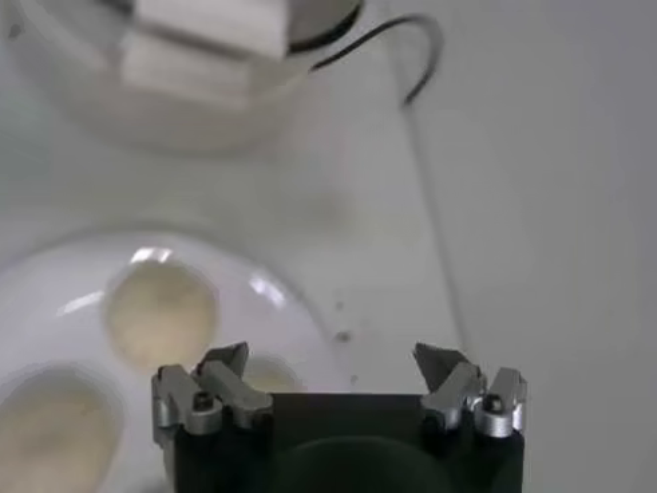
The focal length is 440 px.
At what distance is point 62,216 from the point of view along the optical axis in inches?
12.69

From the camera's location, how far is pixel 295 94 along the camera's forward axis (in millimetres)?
430

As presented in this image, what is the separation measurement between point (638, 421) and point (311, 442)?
32.9cm

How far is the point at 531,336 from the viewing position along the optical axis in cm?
44.7

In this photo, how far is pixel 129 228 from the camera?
1.086ft

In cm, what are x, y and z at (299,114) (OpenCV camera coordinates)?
(-2.9, -12.8, 42.6)

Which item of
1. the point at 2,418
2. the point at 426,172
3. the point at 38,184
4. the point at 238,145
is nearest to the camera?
the point at 2,418

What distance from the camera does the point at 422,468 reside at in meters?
0.126

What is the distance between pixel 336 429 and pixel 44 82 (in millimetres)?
364

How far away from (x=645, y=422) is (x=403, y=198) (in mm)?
268

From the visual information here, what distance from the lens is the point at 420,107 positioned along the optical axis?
0.488 meters

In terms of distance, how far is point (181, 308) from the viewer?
1.105 feet

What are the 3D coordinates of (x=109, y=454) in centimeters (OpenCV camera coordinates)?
(-15.2, 14.4, 29.5)

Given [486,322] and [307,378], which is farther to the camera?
[486,322]

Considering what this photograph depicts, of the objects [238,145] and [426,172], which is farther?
[426,172]

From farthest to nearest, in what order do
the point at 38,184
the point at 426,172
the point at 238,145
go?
1. the point at 426,172
2. the point at 238,145
3. the point at 38,184

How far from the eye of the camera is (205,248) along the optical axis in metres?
0.350

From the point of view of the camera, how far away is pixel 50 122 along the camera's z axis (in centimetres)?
33.9

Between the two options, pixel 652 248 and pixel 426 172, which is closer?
pixel 652 248

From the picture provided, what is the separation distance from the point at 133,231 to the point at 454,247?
306 mm

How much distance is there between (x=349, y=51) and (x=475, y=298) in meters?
0.291

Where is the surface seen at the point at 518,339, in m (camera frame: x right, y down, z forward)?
(0.194, 0.095, 0.454)

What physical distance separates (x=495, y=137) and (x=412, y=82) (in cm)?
11.6
